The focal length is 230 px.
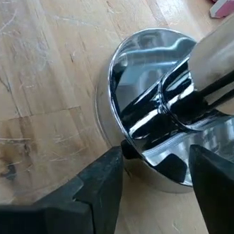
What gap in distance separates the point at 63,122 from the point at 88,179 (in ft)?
0.16

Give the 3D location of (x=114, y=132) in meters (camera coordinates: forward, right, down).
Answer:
(0.114, -0.001, 0.008)

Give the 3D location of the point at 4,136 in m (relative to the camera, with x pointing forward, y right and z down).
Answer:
(0.101, -0.047, 0.008)

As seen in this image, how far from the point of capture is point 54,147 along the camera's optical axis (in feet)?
0.35

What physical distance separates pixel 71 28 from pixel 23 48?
3.4 centimetres

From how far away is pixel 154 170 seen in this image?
0.11m

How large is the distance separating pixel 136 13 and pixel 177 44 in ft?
0.18

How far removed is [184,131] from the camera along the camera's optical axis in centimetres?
10.3

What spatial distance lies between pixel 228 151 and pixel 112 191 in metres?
0.08

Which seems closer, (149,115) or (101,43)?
(149,115)

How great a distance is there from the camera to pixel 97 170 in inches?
3.03

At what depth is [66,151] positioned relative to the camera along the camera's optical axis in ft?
0.35

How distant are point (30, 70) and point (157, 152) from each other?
0.08 metres

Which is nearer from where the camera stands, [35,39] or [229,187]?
[229,187]

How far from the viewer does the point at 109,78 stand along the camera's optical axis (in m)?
0.12

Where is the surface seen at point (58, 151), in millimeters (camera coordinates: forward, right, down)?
(107, -26, 16)

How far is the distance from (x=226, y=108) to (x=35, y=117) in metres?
0.08

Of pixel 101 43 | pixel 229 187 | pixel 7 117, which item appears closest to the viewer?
pixel 229 187

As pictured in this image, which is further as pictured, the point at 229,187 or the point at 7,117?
the point at 7,117

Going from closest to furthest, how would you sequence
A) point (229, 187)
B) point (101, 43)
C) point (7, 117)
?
point (229, 187) < point (7, 117) < point (101, 43)

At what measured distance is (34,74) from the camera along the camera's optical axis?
12.0 cm

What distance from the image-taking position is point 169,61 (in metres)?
0.13

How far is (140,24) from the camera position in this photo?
17.2 cm
